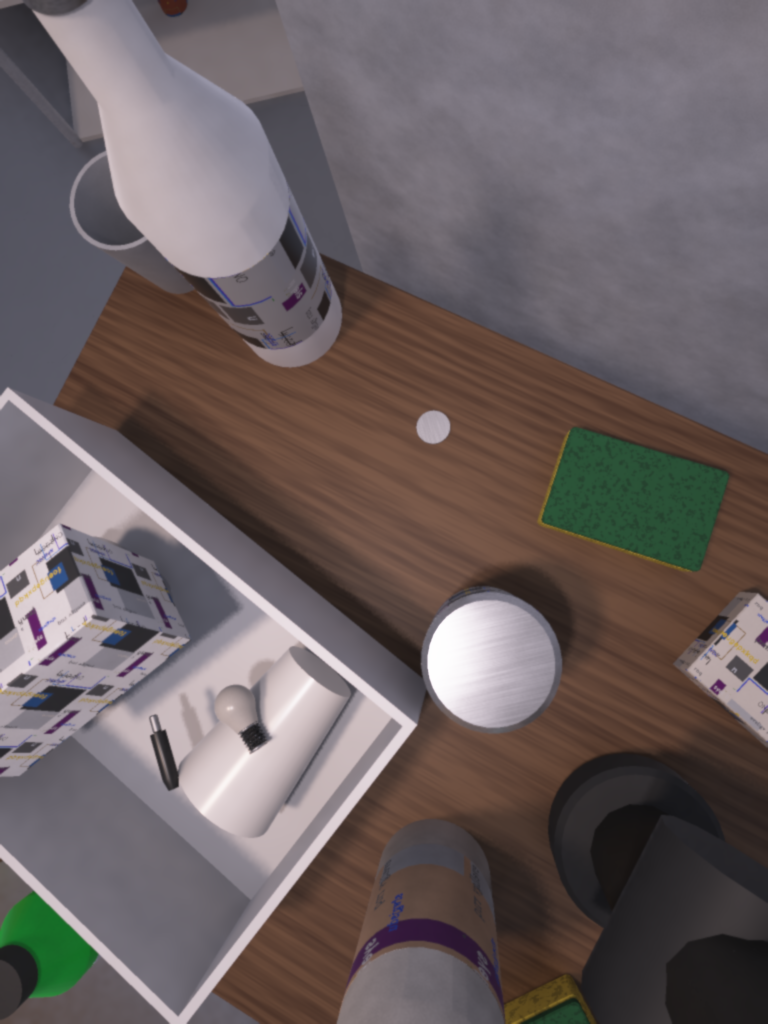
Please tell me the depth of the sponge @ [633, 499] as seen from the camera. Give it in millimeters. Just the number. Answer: 417
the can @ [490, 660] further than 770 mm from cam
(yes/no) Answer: no
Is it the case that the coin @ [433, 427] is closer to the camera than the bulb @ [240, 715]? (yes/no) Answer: no
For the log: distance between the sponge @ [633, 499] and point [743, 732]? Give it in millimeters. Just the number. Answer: 170
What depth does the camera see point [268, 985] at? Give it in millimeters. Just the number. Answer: 443
